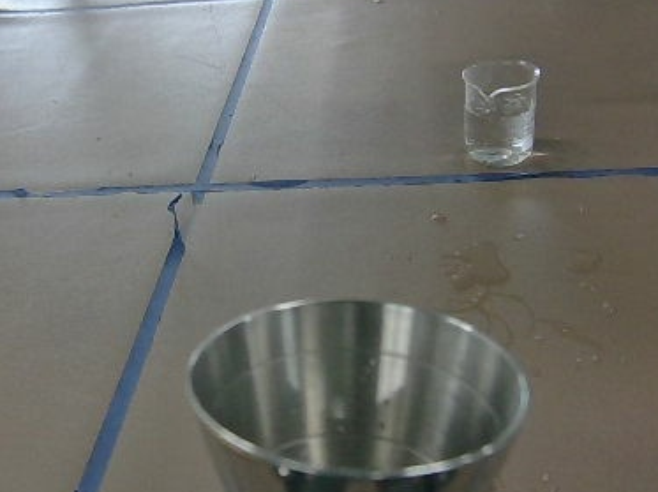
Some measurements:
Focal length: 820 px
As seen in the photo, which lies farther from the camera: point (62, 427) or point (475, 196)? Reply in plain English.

Checking point (62, 427) against point (475, 196), the farther from the camera turns out to be point (475, 196).

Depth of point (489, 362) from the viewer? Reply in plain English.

The depth of point (489, 362) is 9 inches.

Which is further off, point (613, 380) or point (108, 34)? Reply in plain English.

Seen from the camera, of point (613, 380) and point (108, 34) the further one is point (108, 34).

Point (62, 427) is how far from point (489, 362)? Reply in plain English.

Going straight from point (489, 362) to point (62, 427) covers 10 inches.

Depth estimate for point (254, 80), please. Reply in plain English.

From where the picture was taken, point (254, 80) is about 28 inches away.

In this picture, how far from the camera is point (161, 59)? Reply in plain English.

Point (161, 59) has a depth from the camera of 31 inches.

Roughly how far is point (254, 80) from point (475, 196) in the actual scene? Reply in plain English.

As the crow flies, point (254, 80) to point (475, 196) is 10 inches.

